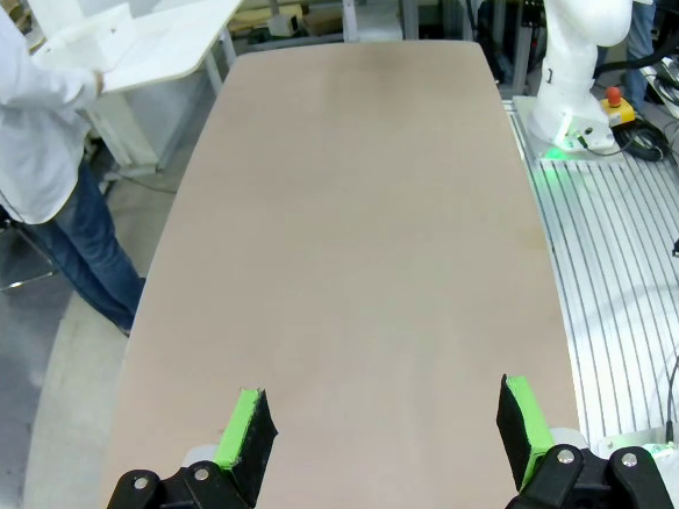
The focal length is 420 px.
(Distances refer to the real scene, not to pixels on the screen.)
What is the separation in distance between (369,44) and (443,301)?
2.311 ft

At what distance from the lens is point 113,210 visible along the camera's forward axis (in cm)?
204.3

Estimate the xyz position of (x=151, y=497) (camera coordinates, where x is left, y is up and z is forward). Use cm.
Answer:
(4.4, -5.6, 7.9)

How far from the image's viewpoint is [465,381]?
470 millimetres

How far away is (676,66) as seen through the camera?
2.863 feet

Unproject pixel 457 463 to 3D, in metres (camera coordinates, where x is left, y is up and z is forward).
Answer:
(-0.131, -0.231, 0.416)

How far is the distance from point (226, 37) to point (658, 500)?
2.04 meters

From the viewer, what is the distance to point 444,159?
682 millimetres

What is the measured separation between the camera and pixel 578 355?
599 mm

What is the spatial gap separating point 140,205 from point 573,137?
6.487 feet

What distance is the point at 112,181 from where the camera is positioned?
2.18 m

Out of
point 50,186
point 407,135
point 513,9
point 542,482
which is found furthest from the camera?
point 513,9

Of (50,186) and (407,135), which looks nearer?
(407,135)

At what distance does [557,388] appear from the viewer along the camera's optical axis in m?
0.45

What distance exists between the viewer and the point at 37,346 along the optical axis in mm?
1610

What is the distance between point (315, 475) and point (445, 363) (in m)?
0.20

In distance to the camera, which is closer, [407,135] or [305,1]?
[407,135]

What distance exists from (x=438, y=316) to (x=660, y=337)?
45.2 centimetres

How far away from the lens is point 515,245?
22.44 inches

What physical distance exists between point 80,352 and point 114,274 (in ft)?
2.14

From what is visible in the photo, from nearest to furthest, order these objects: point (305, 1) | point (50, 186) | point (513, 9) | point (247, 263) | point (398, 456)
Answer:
point (398, 456) → point (247, 263) → point (50, 186) → point (513, 9) → point (305, 1)

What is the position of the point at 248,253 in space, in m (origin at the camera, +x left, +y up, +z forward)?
(0.135, 0.001, 0.616)

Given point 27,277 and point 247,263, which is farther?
point 27,277
